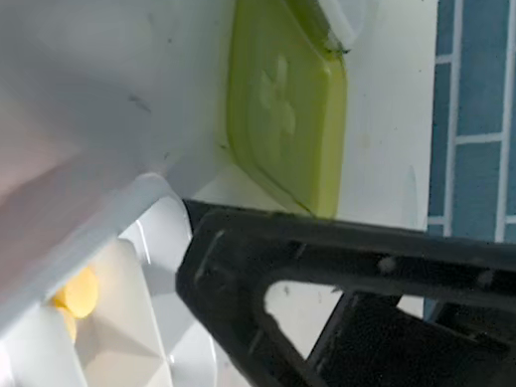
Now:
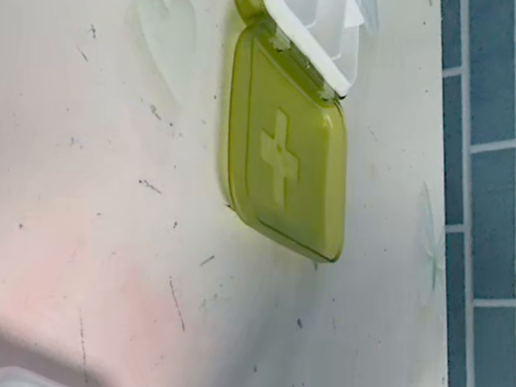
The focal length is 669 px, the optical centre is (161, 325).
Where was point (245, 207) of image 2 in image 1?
[240, 152]
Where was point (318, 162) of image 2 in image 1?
[316, 119]
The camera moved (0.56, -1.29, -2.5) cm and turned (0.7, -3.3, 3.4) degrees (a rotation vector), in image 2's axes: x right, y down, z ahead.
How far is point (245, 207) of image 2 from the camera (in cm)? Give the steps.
In image 1: (240, 152)
Lens distortion: small, but non-square pixels can throw off triangulation
Depth by eye ~ 24.1 cm
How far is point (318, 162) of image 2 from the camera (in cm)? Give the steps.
In image 1: (316, 119)
Lens distortion: small, but non-square pixels can throw off triangulation
Depth by eye ~ 28.7 cm
